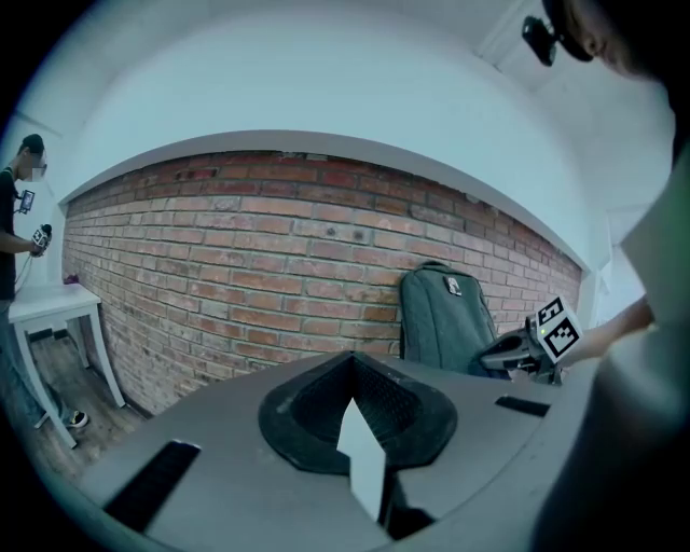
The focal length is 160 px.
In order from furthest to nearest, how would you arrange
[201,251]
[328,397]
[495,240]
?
[495,240] > [201,251] > [328,397]

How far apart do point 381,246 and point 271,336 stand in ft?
1.470

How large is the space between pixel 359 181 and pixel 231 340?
2.187 feet

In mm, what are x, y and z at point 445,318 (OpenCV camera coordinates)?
(226, 102, 328)

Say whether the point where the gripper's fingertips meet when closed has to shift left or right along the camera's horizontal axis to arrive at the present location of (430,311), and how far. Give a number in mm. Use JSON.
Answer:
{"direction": "right", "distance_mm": 185}

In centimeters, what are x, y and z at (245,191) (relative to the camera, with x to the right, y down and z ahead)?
(-32.4, -26.5, 43.6)

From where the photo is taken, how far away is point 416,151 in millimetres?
345

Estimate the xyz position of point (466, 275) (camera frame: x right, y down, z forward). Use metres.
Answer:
(0.385, 0.005, 0.452)

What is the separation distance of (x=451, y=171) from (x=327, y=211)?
1.293 feet

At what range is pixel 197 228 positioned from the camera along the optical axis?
42.2 cm

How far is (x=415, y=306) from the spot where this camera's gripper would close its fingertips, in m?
0.294

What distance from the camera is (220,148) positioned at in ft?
1.165

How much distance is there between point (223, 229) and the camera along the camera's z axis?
17.12 inches

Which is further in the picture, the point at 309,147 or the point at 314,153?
the point at 314,153

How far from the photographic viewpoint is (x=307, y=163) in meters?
0.452

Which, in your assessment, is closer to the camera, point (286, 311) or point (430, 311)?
point (430, 311)

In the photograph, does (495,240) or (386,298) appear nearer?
(386,298)

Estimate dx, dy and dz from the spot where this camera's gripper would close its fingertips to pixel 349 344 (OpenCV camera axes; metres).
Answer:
(0.003, 0.173, 0.383)

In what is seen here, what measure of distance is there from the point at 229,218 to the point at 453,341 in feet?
2.278

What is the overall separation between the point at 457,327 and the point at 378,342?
261 millimetres

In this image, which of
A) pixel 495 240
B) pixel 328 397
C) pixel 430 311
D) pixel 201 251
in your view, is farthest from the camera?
pixel 495 240

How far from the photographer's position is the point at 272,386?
2.49 inches

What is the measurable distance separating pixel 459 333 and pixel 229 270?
64.8cm

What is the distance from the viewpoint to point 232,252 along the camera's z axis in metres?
0.442

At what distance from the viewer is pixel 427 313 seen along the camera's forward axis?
0.340m

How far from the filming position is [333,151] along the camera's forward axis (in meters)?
0.397

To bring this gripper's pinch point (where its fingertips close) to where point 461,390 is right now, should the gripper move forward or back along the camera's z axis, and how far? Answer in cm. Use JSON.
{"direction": "back", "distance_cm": 5.5}
